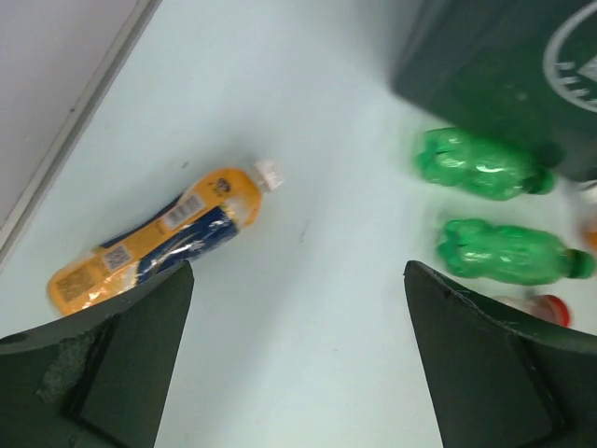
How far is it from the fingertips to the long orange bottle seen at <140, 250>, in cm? 19.7 centimeters
